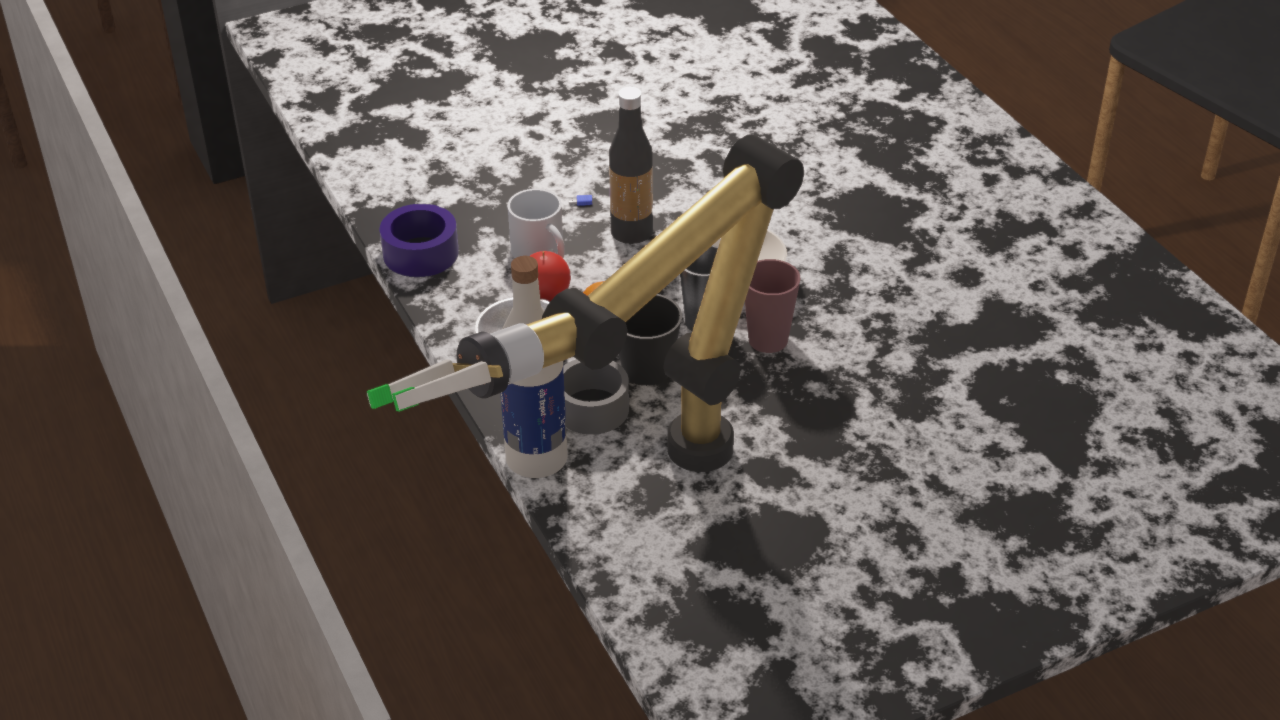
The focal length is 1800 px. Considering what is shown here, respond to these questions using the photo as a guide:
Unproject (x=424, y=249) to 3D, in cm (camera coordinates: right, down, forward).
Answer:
(-29.3, -15.0, 244.5)

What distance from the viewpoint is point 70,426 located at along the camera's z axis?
10.278ft

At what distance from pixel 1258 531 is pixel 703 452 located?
0.657 m

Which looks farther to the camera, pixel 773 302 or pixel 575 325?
pixel 773 302

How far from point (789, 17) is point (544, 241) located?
2.491 ft

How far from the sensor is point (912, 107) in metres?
2.781

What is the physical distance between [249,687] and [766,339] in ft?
2.792

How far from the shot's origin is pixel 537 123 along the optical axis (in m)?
2.755

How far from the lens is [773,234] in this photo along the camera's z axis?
246.5 centimetres

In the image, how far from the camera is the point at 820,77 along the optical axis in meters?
2.847

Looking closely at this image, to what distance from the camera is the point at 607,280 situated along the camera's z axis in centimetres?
189.9

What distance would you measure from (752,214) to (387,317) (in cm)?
146.8

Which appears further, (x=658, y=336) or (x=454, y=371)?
(x=658, y=336)

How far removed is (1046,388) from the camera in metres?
2.294

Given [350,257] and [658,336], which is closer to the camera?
[658,336]

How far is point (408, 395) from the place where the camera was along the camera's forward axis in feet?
5.669

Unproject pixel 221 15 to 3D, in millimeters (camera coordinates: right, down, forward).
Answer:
(-693, -571, 2974)

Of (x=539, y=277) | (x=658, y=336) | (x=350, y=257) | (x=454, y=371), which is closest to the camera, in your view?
(x=454, y=371)

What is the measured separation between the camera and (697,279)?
2309 mm

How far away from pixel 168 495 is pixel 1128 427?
1.427 meters

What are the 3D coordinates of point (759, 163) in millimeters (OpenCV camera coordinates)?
(132, -217, 1981)

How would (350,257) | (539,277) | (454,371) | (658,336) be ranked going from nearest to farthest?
1. (454,371)
2. (658,336)
3. (539,277)
4. (350,257)

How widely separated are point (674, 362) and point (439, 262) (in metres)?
0.498
